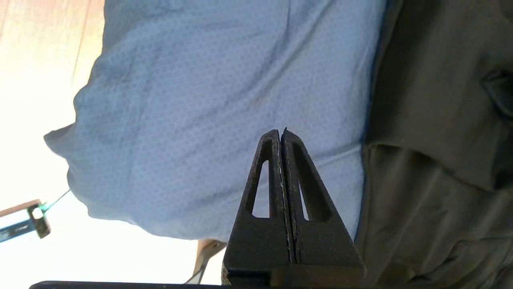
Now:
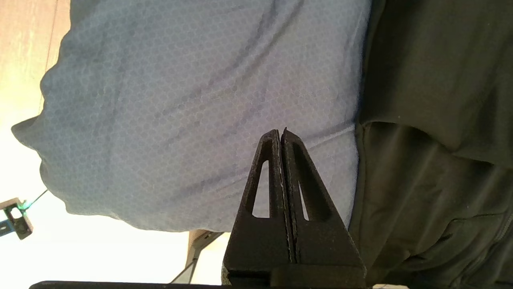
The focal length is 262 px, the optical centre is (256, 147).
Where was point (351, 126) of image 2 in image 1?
[357, 146]
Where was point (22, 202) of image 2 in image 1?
[43, 203]
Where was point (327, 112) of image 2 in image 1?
[334, 133]
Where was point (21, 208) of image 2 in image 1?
[42, 208]
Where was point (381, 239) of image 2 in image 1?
[386, 257]
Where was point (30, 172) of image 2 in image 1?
[51, 175]
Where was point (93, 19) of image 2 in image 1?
[123, 44]
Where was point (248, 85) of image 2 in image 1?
[261, 106]
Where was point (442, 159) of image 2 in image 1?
[447, 181]
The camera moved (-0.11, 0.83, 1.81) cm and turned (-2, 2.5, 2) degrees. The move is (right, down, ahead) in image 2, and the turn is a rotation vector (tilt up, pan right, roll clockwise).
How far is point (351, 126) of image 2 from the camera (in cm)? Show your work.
Same point in image 1: (357, 146)
Lens distortion: small
Corrected for the turn = (357, 146) rotated by (2, -2.5, -2) degrees = (344, 134)
Parallax in y = 134 - 126 = 8 px, too small to triangulate
Estimated depth ≈ 29.7 cm
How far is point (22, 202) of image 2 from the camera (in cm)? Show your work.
Same point in image 1: (43, 203)
Lens distortion: small
Corrected for the turn = (43, 203) rotated by (2, -2.5, -2) degrees = (27, 203)
Parallax in x = 27 - 22 = 5 px, too small to triangulate
Estimated depth ≈ 81.4 cm
